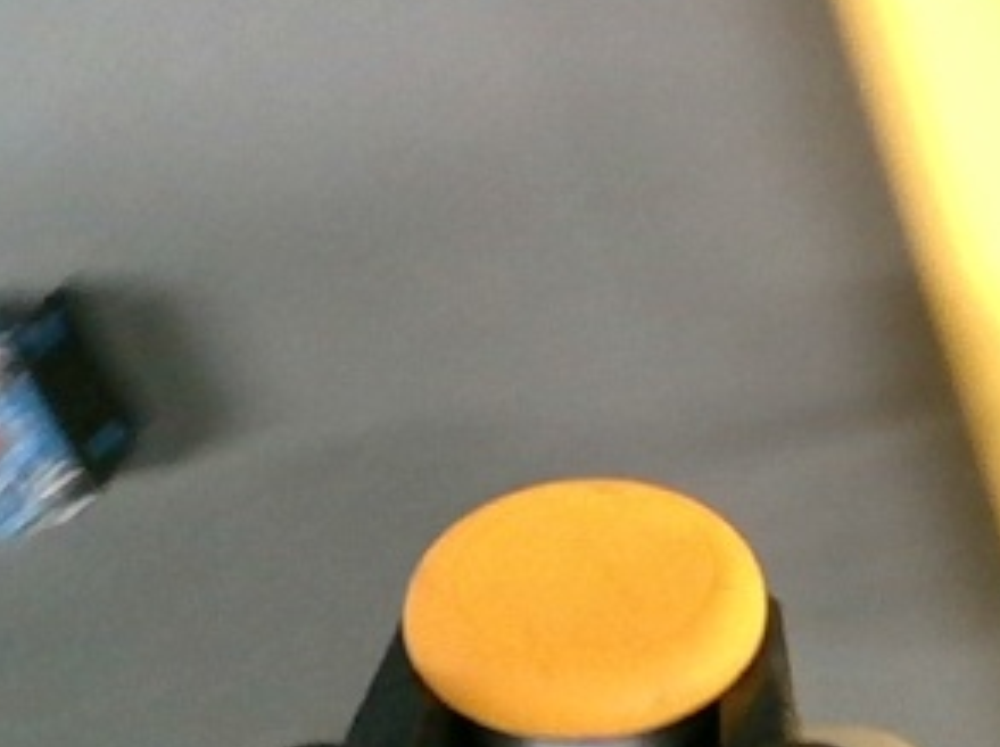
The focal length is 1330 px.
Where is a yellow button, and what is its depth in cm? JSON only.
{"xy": [592, 605], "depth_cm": 13.1}
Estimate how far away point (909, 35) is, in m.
0.195
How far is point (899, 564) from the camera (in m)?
0.262
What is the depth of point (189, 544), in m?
0.259
